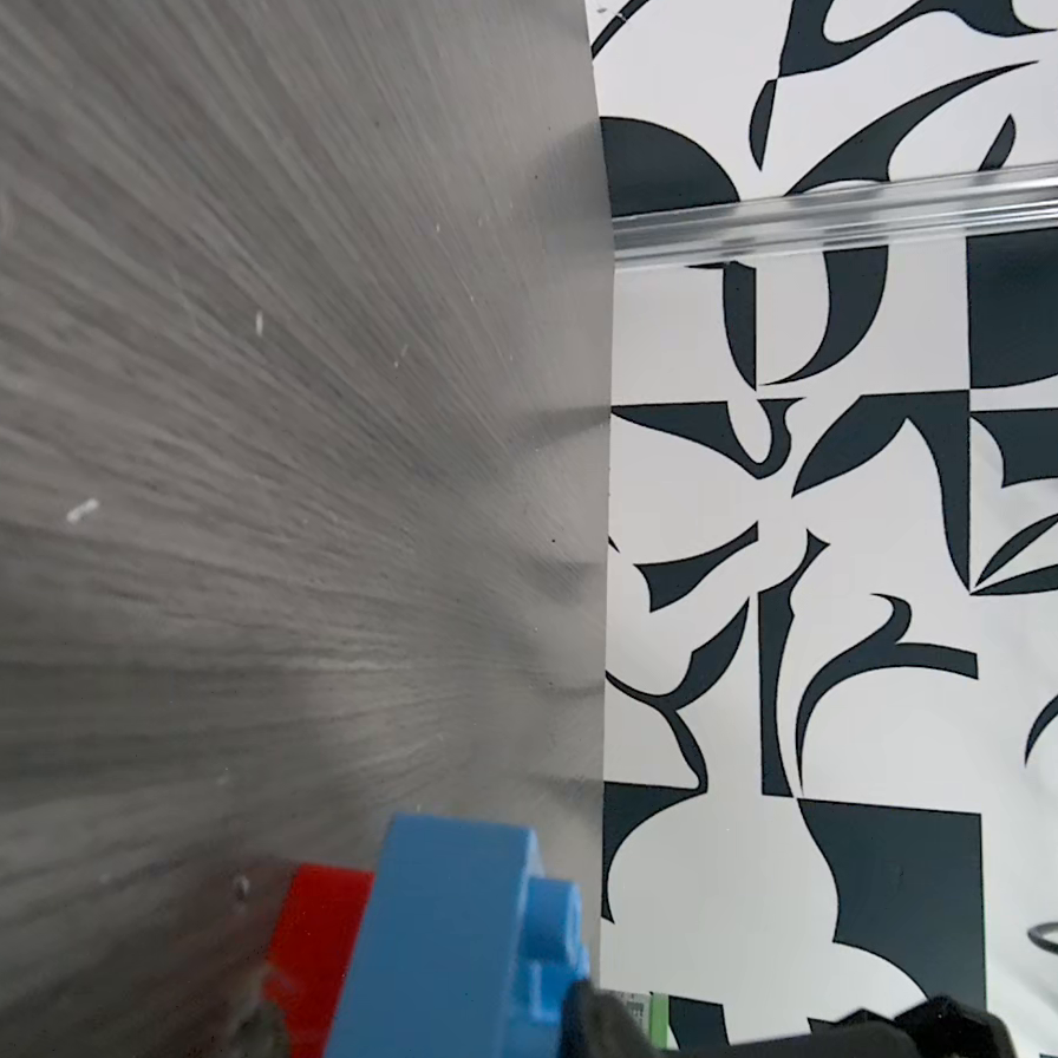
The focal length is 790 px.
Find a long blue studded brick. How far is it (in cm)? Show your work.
Location: (470, 944)
Endpoints: (333, 1027), (557, 1044)
Span in the image = sqrt((557 - 333)^2 + (1044 - 1027)^2) = 225 px
Actual span: about 2.4 cm
Distance from the camera = focal length * actual span / span in the image = 790 * 2.4 / 225 = 8.4 cm
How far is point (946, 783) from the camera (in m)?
0.632
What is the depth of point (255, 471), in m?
0.104
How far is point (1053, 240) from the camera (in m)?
0.666
